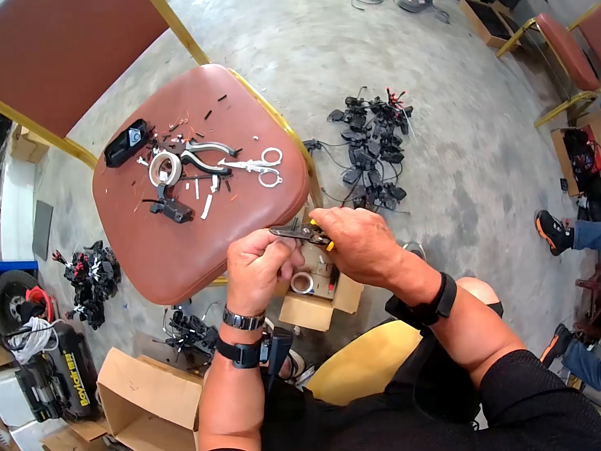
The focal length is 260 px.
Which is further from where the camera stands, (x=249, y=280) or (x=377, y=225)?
(x=377, y=225)

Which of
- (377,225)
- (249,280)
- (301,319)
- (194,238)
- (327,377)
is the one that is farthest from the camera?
(301,319)

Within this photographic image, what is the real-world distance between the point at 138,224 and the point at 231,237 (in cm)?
17.5

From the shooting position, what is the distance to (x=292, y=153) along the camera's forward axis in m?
0.38

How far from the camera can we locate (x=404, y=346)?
1.641ft

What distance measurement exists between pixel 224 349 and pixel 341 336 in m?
0.55

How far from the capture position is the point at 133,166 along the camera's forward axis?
39.7cm

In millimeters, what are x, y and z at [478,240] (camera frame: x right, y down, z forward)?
(655, 56, 765)

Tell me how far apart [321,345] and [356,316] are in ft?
0.48

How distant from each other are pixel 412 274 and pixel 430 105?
82.6cm

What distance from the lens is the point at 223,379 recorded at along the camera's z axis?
282 millimetres

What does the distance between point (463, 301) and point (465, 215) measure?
26.02 inches

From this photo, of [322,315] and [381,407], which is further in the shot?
[322,315]

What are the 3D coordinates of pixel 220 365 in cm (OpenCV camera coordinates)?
(-10.5, 18.6, 28.8)

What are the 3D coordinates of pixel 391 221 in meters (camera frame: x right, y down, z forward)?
(0.295, -0.014, 0.791)

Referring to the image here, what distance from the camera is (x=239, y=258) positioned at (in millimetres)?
290

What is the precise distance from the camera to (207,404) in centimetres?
27.4

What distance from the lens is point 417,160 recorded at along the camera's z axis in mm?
804

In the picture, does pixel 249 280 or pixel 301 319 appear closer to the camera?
pixel 249 280

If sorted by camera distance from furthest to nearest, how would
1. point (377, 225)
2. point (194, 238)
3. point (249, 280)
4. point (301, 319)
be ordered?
1. point (301, 319)
2. point (194, 238)
3. point (377, 225)
4. point (249, 280)

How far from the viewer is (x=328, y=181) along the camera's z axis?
831mm

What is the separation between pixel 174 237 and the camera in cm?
36.7

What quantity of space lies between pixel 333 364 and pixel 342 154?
645 millimetres
